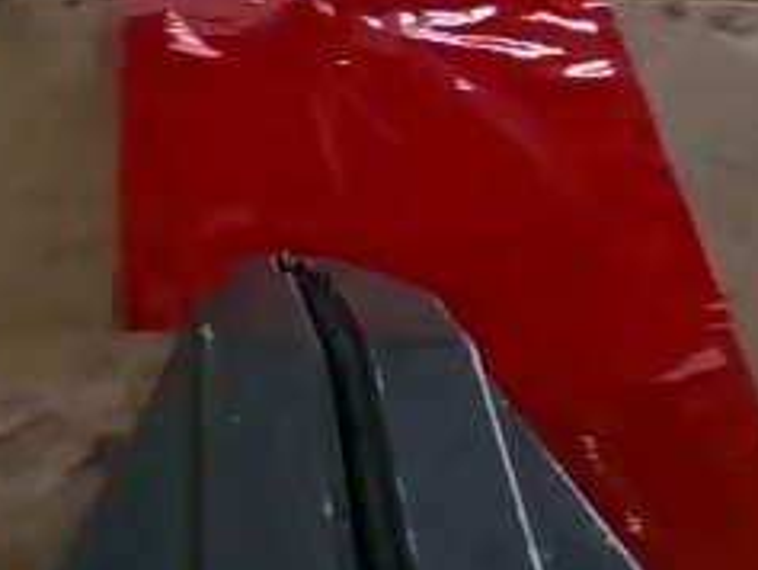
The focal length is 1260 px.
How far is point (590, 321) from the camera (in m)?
0.106
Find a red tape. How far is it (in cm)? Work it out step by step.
Location: (458, 206)
Edges: (119, 249), (704, 254)
Apparent span = sqrt((704 - 119)^2 + (254 - 249)^2) = 585 px
Actual span: about 5.2 cm
Distance = focal length * actual span / apparent span = 1260 * 5.2 / 585 = 11.2 cm
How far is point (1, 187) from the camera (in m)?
0.110
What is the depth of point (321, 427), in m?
0.074
